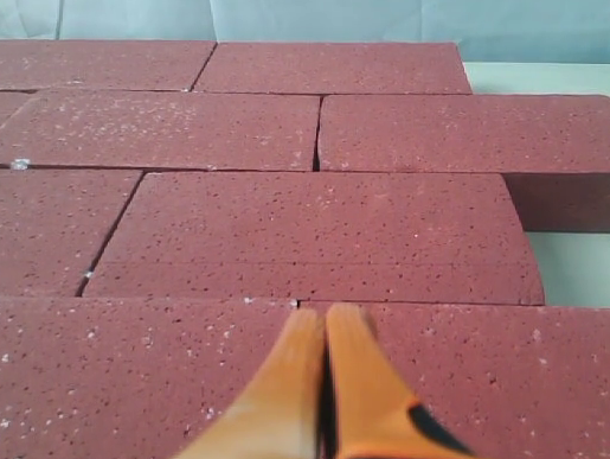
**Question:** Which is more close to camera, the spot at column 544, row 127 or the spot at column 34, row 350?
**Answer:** the spot at column 34, row 350

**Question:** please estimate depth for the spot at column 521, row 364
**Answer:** 260 mm

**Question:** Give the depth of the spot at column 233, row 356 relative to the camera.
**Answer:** 269 mm

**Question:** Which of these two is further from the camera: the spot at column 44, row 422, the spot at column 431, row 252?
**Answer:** the spot at column 431, row 252

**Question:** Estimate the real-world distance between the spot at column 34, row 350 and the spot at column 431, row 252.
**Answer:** 202 mm

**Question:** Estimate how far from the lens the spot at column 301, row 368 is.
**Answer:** 92 mm

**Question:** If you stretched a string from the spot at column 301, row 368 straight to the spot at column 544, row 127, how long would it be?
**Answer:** 386 mm

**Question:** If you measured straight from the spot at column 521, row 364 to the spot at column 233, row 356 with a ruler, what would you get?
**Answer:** 128 mm

